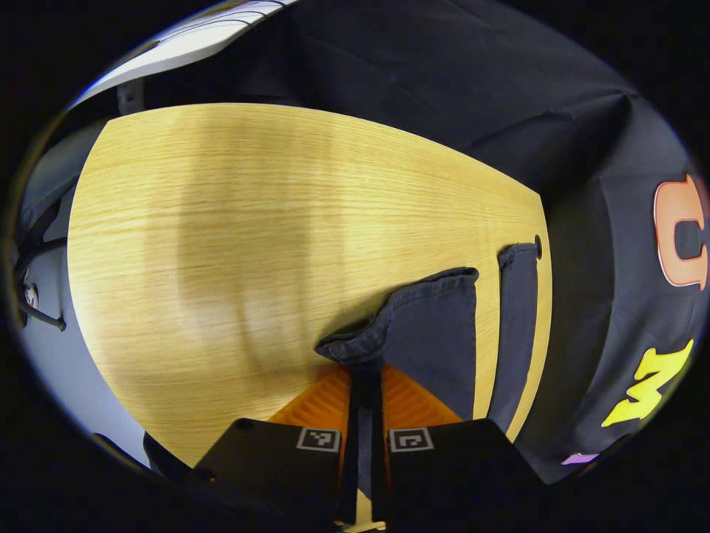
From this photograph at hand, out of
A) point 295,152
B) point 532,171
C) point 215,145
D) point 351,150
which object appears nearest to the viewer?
point 215,145

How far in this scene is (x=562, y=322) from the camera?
0.421m

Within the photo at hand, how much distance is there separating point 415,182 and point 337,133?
7.6cm

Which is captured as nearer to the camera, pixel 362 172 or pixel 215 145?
pixel 215 145

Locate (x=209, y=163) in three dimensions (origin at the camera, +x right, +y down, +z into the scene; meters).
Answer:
(-0.079, -0.063, 0.098)

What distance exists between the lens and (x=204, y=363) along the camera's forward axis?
93mm

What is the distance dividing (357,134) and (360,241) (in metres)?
0.093

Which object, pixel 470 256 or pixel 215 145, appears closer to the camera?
pixel 215 145

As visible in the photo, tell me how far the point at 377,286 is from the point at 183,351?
0.404ft

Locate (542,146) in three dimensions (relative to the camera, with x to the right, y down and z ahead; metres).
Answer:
(0.477, -0.360, 0.390)

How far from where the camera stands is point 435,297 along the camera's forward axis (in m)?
0.173

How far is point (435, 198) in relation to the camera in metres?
0.190

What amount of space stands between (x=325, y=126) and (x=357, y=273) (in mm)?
117

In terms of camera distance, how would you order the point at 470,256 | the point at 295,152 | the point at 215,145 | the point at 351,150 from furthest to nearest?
the point at 470,256
the point at 351,150
the point at 295,152
the point at 215,145

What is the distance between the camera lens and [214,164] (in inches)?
3.93

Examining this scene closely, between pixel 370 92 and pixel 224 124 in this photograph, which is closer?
pixel 224 124

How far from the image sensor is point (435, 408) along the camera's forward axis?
8.2 centimetres

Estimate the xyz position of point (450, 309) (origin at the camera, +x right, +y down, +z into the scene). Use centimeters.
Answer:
(7.9, 4.1, 18.1)

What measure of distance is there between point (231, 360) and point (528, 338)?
1.404 feet

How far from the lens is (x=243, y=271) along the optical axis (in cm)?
10.9

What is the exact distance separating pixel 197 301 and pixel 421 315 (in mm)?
145

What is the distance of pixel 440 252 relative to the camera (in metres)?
0.188

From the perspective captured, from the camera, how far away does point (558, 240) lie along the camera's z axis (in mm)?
427
